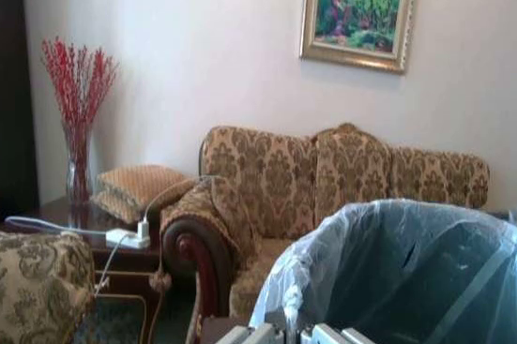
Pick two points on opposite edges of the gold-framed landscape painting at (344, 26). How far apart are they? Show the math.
Physical size ≈ 81.3 cm
Edge pixels: (303, 23), (410, 32)
Apparent size = sqrt((410 - 303)^2 + (32 - 23)^2) = 107 px
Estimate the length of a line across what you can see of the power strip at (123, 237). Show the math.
Physical size ≈ 22.8 cm
Edge pixels: (106, 233), (149, 244)
Apparent size = sqrt((149 - 106)^2 + (244 - 233)^2) = 44 px
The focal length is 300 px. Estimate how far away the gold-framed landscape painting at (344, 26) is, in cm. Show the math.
Distance = focal length * physical size / apparent size = 300 * 81.3 / 107 = 227.9 cm
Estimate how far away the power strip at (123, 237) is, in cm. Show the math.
Distance = focal length * physical size / apparent size = 300 * 22.8 / 44 = 155.5 cm
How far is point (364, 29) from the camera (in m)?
2.25
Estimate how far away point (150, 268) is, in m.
1.47
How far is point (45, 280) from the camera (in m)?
0.86
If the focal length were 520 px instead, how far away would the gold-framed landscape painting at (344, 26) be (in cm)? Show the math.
Distance = focal length * physical size / apparent size = 520 * 81.3 / 107 = 395.1 cm
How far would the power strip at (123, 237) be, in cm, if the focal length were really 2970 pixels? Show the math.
Distance = focal length * physical size / apparent size = 2970 * 22.8 / 44 = 1539.0 cm
